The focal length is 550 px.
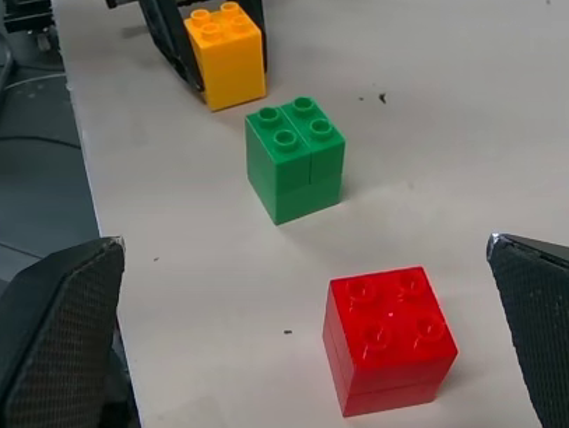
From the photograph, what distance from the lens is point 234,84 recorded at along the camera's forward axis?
269mm

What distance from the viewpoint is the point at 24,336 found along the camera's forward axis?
63 mm

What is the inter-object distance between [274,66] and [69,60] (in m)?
0.12

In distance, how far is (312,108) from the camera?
0.22 metres

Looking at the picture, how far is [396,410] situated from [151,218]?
4.75 inches

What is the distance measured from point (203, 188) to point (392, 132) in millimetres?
95

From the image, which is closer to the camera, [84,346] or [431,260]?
[84,346]

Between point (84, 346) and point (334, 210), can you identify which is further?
point (334, 210)

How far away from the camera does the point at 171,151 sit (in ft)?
0.85

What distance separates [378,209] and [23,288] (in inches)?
7.10

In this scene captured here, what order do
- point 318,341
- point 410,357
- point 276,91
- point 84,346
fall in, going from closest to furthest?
point 84,346 < point 410,357 < point 318,341 < point 276,91

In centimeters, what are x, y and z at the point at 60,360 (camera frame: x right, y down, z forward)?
(-2.8, 1.9, 6.9)

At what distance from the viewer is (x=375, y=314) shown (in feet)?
0.55

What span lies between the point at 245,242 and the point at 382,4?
7.86 inches

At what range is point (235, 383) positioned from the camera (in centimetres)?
18.5

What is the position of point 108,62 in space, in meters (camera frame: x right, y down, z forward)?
(-0.099, -0.086, 0.305)

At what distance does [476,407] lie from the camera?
0.18m

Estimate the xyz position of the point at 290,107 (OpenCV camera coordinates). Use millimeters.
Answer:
(2, -44, 227)

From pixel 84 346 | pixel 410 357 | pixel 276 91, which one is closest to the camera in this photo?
pixel 84 346

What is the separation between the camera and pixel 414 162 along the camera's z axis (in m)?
0.25

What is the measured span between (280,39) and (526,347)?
0.858ft

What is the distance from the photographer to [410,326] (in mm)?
164

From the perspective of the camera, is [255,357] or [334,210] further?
[334,210]
